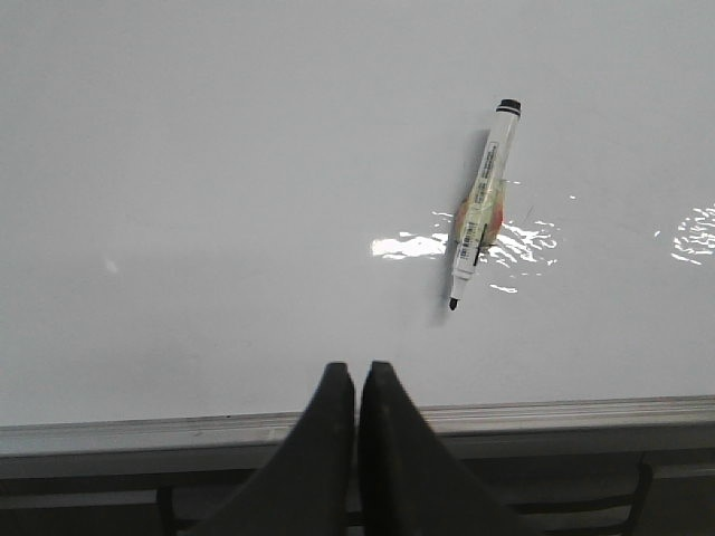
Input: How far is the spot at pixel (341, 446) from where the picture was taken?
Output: ~8.3 centimetres
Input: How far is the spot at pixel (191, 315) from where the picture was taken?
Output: ~35.7 centimetres
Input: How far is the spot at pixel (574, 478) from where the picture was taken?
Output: ~45.3 centimetres
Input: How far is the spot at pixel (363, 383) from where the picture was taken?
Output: ~10.1 centimetres
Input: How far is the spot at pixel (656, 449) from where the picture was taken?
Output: ~43.6 centimetres
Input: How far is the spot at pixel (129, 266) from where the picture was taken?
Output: ~35.6 centimetres
